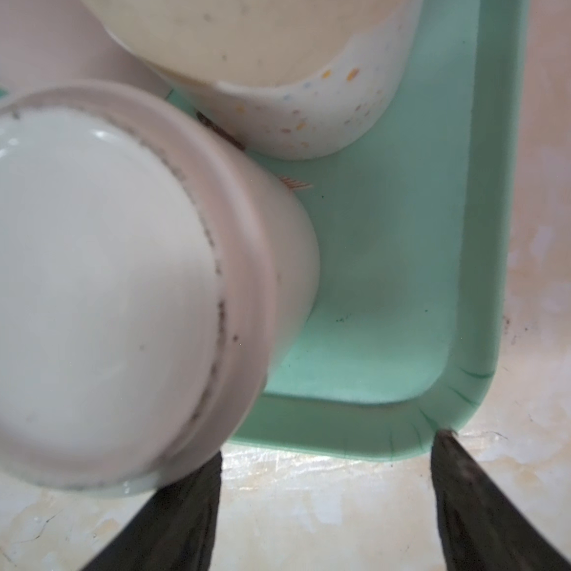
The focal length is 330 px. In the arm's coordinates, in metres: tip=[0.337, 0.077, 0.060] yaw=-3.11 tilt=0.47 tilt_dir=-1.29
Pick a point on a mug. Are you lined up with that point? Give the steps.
Mug: pixel (61, 288)
Where the gripper would land: (341, 389)
Gap right in the picture ≈ -0.047 m
Gap up in the picture ≈ 0.046 m
Picture right, in the arm's axes = (cos(yaw), sin(yaw)) = (cos(-3.11), sin(-3.11)) = (-1.000, -0.032)
Picture up, in the arm's axes = (-sin(yaw), cos(yaw)) = (0.032, -1.000)
Move = gap right · picture right + gap up · picture up = -0.047 · (-1.000, -0.032) + 0.046 · (0.032, -1.000) = (0.048, -0.044) m
Target = tip + move = (0.337, 0.077) + (0.048, -0.044) = (0.385, 0.033) m
Distance to move = √(0.048² + (-0.044)²) = 0.065 m
Lined up (within 0.02 m)? 0.065 ≥ 0.02, so no
